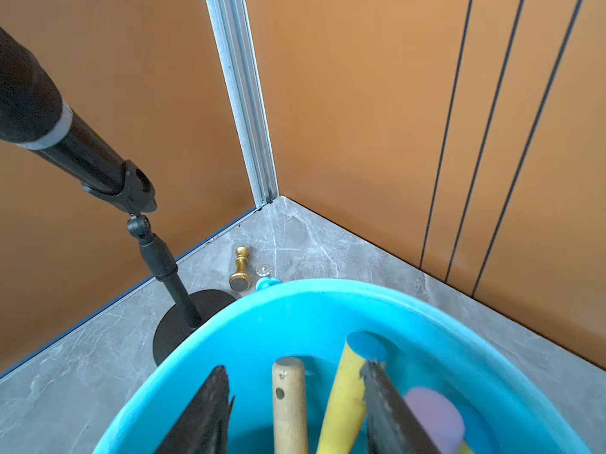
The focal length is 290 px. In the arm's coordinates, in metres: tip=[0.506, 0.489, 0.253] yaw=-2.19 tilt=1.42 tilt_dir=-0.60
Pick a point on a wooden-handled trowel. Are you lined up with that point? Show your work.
Wooden-handled trowel: at (289, 409)
Where the gripper would land if lowered vertically: below the picture
Gap right in the picture ≈ -0.018 m
Gap up in the picture ≈ 0.037 m
Picture right, in the arm's axes = (cos(yaw), sin(yaw)) = (cos(-2.19), sin(-2.19)) = (-0.580, -0.814)
Picture up, in the arm's axes = (-sin(yaw), cos(yaw)) = (0.814, -0.580)
Move = gap right × picture right + gap up × picture up = -0.018 × (-0.580, -0.814) + 0.037 × (0.814, -0.580) = (0.041, -0.007) m
New position = tip + move = (0.506, 0.489) + (0.041, -0.007) = (0.547, 0.482) m
Distance to move = √(0.041² + (-0.007)²) = 0.042 m
Lined up (within 0.02 m)? 0.042 ≥ 0.02, so no
